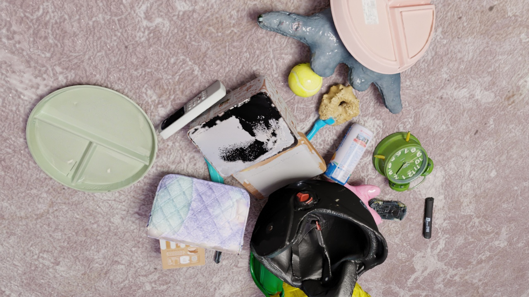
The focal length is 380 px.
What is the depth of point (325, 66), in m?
0.650
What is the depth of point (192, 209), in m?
0.740
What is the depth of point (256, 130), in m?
0.707
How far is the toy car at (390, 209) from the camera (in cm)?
95.0
